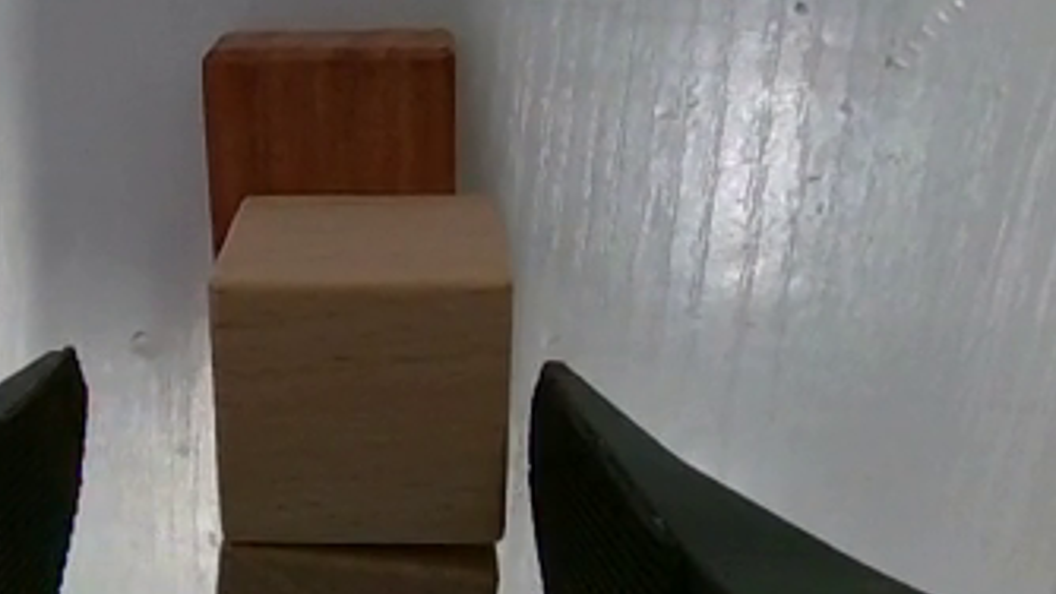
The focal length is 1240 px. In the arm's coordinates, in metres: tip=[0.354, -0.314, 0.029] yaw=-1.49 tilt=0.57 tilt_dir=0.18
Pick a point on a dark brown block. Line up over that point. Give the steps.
Dark brown block: pixel (314, 112)
Where the gripper would land: (300, 379)
Error right in the image ≈ 0.001 m
Error up in the image ≈ 0.032 m
Image right, in the arm's axes = (cos(yaw), sin(yaw)) = (cos(-1.49), sin(-1.49)) = (0.081, -0.997)
Image up, in the arm's axes = (-sin(yaw), cos(yaw)) = (0.997, 0.081)
Move = error right · image right + error up · image up = 0.001 · (0.081, -0.997) + 0.032 · (0.997, 0.081) = (0.032, 0.002) m
Target = tip + move = (0.354, -0.314) + (0.032, 0.002) = (0.386, -0.312) m
Length of the move = √(0.032² + 0.002²) = 0.032 m
Lined up before the move (within 0.02 m)? 0.032 ≥ 0.02, so no
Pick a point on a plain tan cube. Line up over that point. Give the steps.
Plain tan cube: pixel (358, 304)
Where the gripper would land: (300, 379)
Error right in the image ≈ 0.008 m
Error up in the image ≈ 0.020 m
Image right, in the arm's axes = (cos(yaw), sin(yaw)) = (cos(-1.49), sin(-1.49)) = (0.081, -0.997)
Image up, in the arm's axes = (-sin(yaw), cos(yaw)) = (0.997, 0.081)
Move = error right · image right + error up · image up = 0.008 · (0.081, -0.997) + 0.020 · (0.997, 0.081) = (0.021, -0.006) m
Target = tip + move = (0.354, -0.314) + (0.021, -0.006) = (0.375, -0.320) m
Length of the move = √(0.021² + (-0.006)²) = 0.022 m
Lined up before the move (within 0.02 m)? 0.022 ≥ 0.02, so no
